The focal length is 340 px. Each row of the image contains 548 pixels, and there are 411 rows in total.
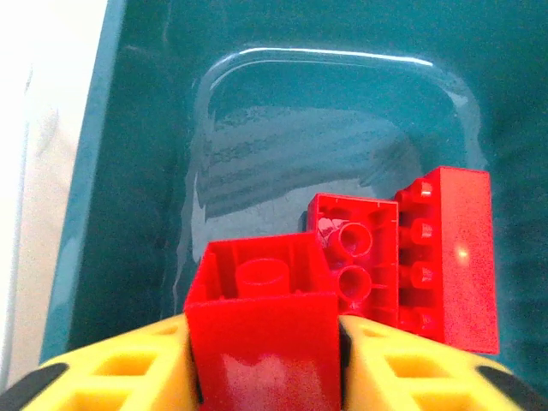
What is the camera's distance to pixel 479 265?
0.376ft

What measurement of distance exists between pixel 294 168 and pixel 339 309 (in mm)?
65

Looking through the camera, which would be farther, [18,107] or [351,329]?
[18,107]

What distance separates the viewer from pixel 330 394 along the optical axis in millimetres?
71

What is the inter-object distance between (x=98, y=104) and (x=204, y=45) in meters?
0.075

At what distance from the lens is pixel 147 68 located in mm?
112

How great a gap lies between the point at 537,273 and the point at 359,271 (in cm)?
6.8

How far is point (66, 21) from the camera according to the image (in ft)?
0.535

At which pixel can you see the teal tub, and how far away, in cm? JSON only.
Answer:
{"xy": [128, 137], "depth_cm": 10.1}

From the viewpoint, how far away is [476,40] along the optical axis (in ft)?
0.474

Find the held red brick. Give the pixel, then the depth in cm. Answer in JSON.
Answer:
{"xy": [257, 287], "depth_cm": 7.9}

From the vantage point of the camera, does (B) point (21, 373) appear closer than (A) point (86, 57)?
Yes

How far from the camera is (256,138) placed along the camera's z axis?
0.156 m

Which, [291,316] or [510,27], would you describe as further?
[510,27]

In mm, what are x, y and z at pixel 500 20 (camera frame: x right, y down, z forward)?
(93, -76, 134)

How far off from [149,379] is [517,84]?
17.2 cm

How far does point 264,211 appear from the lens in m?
0.148

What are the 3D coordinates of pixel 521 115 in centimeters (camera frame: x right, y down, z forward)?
(10.6, -3.9, 14.0)

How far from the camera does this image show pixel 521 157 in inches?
5.39
